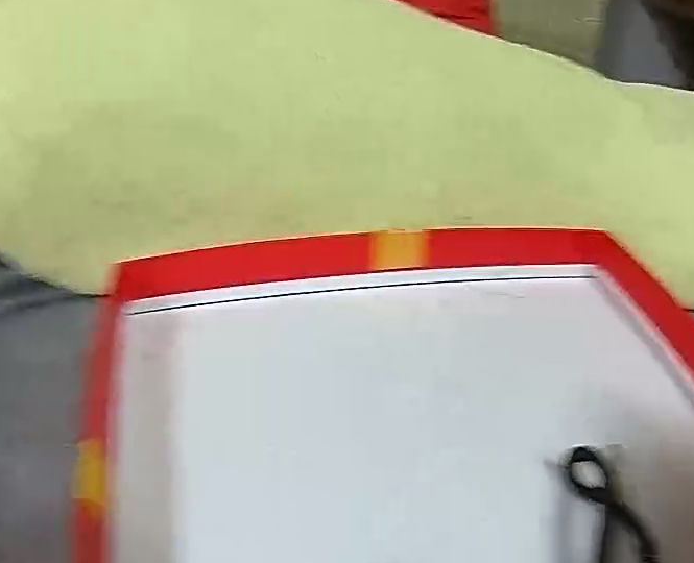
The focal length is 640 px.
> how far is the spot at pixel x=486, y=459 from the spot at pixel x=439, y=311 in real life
Approx. 9.5 cm.
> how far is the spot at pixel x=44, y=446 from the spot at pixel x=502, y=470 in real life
Approx. 18.1 cm.
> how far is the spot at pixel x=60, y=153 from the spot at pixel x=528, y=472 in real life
Approx. 24.4 cm.
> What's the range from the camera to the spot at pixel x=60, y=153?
Approx. 27.3 cm.
